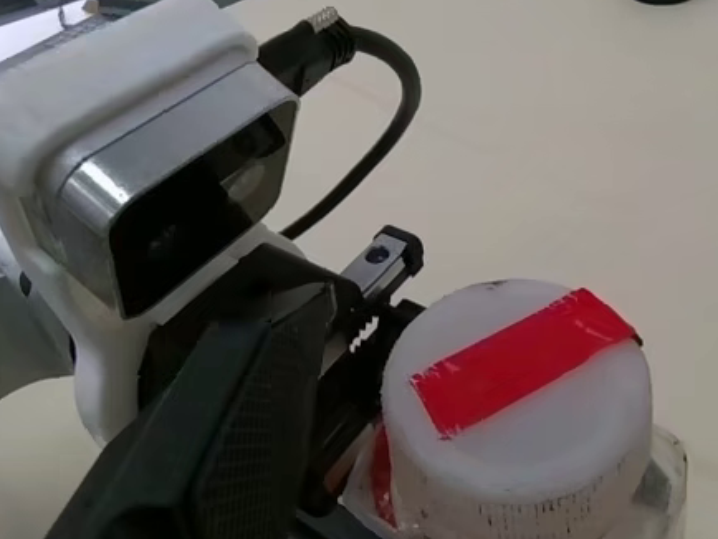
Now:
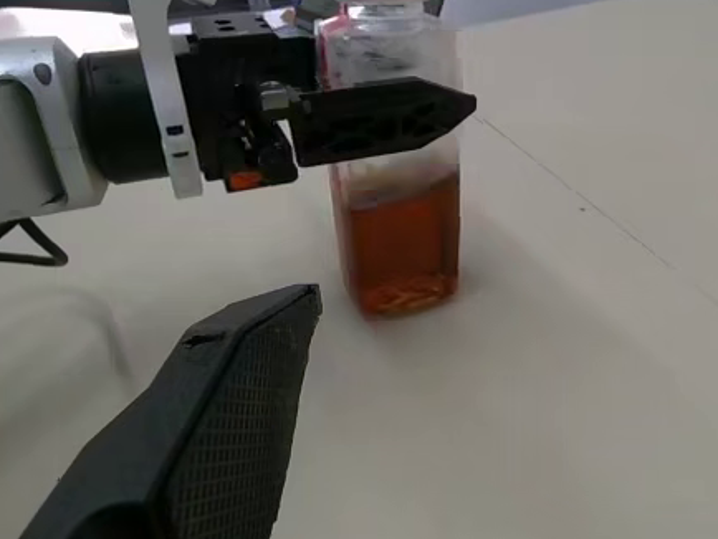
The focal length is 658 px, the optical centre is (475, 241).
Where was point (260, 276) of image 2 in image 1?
hidden
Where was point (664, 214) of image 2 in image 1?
[466, 114]
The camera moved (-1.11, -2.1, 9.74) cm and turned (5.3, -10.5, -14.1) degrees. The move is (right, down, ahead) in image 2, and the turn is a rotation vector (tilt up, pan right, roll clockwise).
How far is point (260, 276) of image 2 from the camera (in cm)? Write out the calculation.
Same point in image 1: hidden, so can't triangulate
Depth by eye ≈ 34.1 cm
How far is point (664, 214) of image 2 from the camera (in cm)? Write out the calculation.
Same point in image 1: (466, 114)
Lens distortion: small
Corrected for the turn = (466, 114) rotated by (-5.3, 10.5, 14.1) degrees = (610, 191)
Shift in x = 610 - 664 = -54 px
Pixels from centre = 610 - 475 = 135 px
Depth = (focal length * move right - pixels from centre * move ahead) / shift = (658 * (-1.11) - 135 * 9.74) / (-54) = (-730.38 - 1314.9) / (-54) = -2045.28 / (-54) = 37.9 cm
